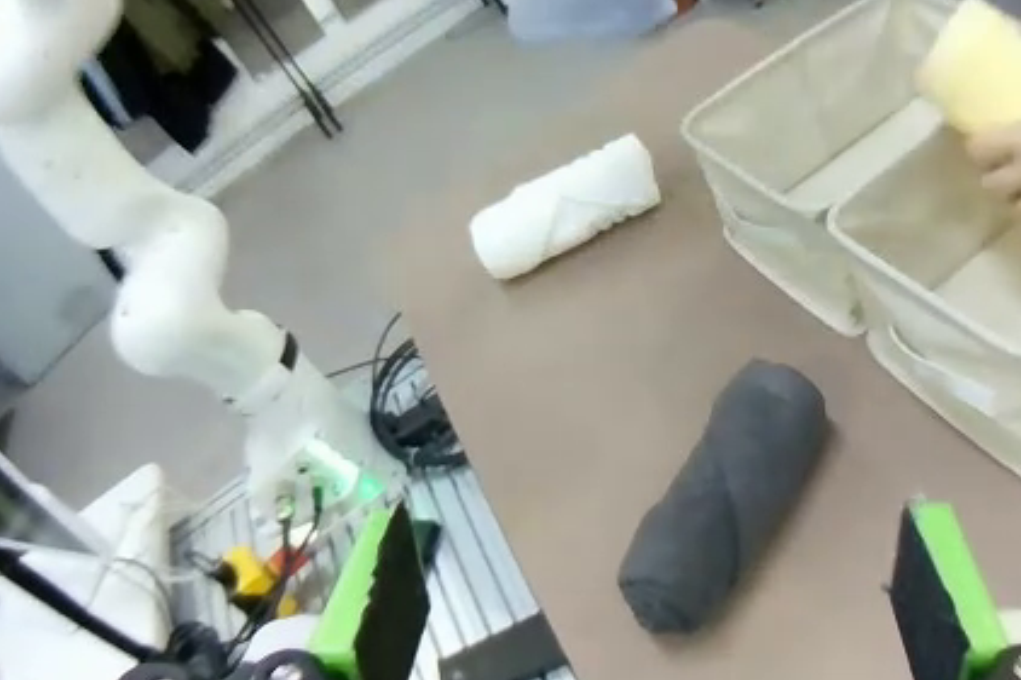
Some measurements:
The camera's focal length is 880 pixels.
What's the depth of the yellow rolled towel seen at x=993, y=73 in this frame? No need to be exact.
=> 0.54 m
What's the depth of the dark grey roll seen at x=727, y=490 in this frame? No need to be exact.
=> 0.58 m
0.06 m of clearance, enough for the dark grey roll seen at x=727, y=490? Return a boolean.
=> False
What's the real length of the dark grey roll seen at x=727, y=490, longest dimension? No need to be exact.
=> 0.21 m
